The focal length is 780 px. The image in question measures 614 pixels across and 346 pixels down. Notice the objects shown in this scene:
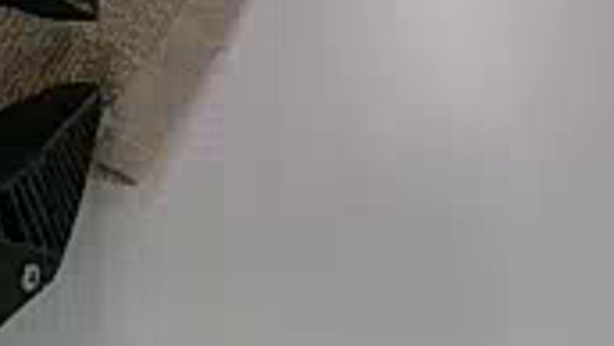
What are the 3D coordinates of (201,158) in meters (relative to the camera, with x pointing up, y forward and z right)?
(0.004, 0.211, -0.028)

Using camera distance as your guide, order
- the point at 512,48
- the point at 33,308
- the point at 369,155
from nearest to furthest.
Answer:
the point at 33,308 < the point at 369,155 < the point at 512,48

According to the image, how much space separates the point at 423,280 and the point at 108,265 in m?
0.087

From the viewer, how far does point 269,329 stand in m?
0.203

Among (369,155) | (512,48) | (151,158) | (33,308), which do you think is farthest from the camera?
(512,48)

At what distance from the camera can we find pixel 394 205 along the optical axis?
23.0cm

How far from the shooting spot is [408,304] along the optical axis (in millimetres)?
220

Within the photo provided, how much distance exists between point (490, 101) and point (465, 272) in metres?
0.062

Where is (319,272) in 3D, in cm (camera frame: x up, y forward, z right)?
(-2.6, 21.3, 0.4)

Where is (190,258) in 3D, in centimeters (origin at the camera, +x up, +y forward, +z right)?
(-2.1, 20.1, -2.8)

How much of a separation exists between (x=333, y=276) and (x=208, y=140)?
50 mm

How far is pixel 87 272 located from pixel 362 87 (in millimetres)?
98

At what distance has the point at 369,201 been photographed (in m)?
0.227

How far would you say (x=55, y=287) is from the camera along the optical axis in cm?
18.6

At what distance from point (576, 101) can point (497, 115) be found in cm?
3.8

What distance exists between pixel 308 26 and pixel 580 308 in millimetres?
122

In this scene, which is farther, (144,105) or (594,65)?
(594,65)

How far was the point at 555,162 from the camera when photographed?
0.854 feet

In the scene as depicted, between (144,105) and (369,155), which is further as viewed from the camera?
(369,155)

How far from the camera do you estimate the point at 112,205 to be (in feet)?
0.649

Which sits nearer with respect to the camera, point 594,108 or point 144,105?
point 144,105

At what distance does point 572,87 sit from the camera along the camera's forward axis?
0.277 meters

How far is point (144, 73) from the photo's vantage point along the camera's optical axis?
0.691 ft
